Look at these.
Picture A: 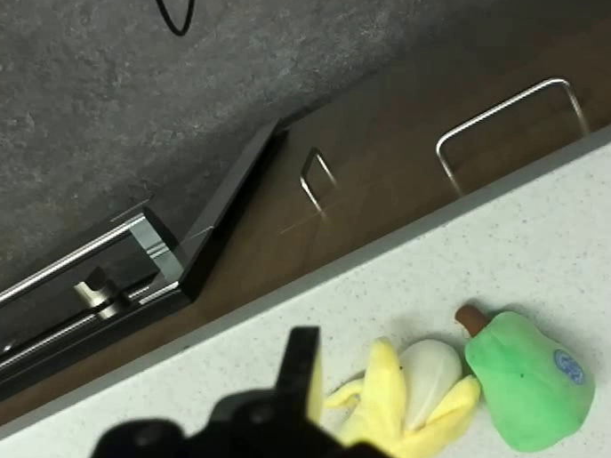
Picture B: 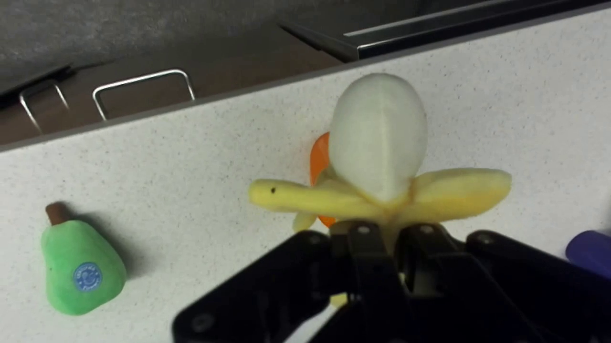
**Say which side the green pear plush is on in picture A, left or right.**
right

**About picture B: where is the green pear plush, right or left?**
left

